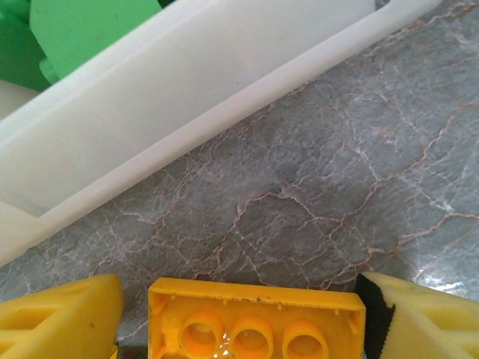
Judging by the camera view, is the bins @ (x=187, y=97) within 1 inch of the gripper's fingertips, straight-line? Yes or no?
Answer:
no
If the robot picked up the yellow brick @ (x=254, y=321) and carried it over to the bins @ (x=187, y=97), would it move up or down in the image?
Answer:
up
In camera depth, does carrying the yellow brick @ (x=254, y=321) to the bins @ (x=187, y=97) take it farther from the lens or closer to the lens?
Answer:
closer
